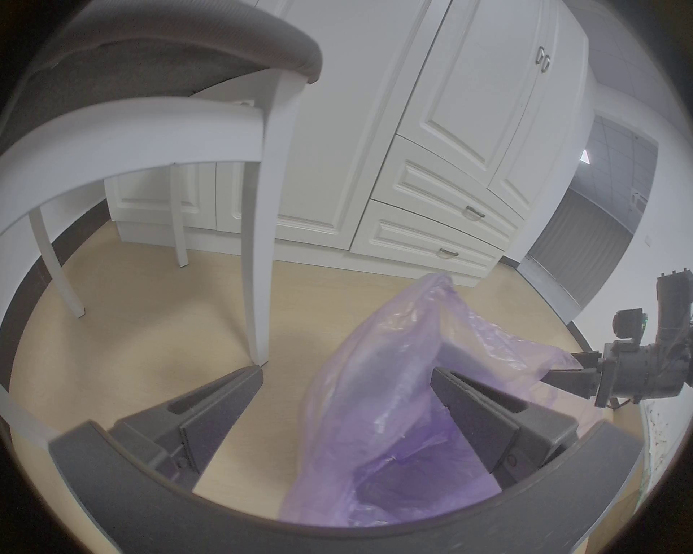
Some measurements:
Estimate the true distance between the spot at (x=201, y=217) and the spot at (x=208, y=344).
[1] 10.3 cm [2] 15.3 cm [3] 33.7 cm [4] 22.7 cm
[3] 33.7 cm

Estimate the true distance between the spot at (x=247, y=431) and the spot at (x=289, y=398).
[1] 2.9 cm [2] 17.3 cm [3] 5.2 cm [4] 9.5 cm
[4] 9.5 cm

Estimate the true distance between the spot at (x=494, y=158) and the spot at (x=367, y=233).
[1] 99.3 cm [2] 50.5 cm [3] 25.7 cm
[2] 50.5 cm

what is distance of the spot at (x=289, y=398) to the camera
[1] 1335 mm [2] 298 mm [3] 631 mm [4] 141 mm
[2] 298 mm

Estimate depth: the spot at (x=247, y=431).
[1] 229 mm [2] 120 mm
[1] 229 mm

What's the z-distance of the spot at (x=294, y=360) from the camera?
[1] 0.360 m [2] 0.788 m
[1] 0.360 m

